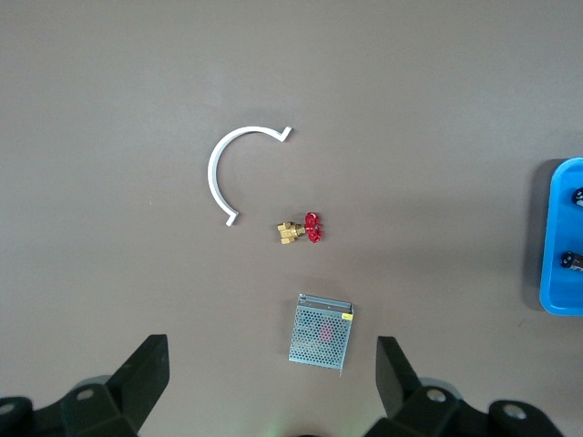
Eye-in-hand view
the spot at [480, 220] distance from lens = 60.5 centimetres
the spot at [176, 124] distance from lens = 61.7 centimetres
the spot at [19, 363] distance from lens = 73.0 centimetres
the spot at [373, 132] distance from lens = 59.3 centimetres
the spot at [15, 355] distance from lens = 72.7 centimetres
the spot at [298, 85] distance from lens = 58.9 centimetres
